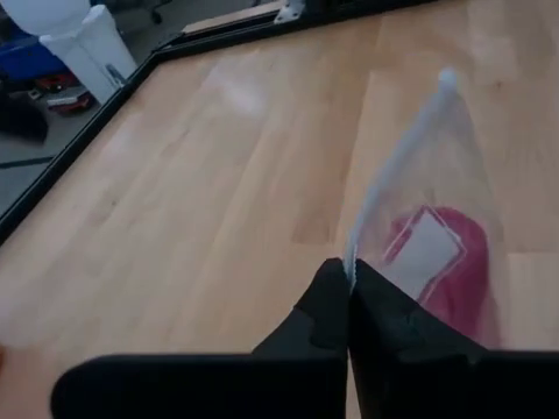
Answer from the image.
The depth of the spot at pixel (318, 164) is 419 millimeters.
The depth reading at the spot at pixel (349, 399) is 247 millimeters.
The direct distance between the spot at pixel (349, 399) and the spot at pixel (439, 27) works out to 519 millimeters.
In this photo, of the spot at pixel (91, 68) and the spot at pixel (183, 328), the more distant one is the spot at pixel (91, 68).
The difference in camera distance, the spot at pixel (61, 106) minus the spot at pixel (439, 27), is 2496 millimeters.
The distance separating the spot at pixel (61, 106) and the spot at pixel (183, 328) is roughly 3249 millimeters.
